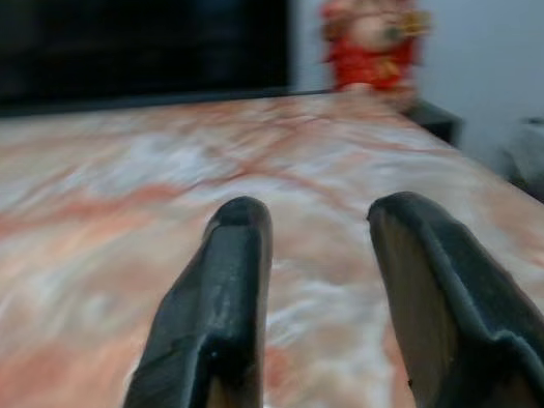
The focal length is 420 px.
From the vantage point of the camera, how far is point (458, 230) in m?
0.077

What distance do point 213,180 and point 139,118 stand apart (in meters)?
0.396

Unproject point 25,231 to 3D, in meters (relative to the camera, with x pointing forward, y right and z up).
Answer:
(0.417, -0.252, -0.028)

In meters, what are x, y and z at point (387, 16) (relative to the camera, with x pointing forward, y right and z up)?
(1.215, 0.337, 0.551)

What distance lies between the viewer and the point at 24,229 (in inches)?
16.57

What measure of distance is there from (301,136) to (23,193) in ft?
1.324

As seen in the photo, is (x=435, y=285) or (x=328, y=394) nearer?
(x=435, y=285)

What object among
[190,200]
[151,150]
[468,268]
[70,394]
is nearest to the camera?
[468,268]

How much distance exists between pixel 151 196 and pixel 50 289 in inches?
6.64

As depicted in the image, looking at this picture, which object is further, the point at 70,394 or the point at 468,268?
the point at 70,394

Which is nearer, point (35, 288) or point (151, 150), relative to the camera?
point (35, 288)

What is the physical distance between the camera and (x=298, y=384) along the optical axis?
0.856 feet

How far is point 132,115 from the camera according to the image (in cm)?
84.2

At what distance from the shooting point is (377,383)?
264mm

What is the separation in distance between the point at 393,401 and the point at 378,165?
36.1cm

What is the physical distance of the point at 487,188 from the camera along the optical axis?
19.94 inches

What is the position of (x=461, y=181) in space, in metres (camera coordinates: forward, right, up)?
(0.523, 0.237, 0.028)

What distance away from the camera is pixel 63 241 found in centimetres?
39.9

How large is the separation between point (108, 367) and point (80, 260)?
135 millimetres

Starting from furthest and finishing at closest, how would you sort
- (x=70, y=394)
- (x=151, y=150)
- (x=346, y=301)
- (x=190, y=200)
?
(x=151, y=150)
(x=190, y=200)
(x=346, y=301)
(x=70, y=394)

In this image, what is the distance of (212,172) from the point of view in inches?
21.09

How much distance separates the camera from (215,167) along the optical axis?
0.552 m
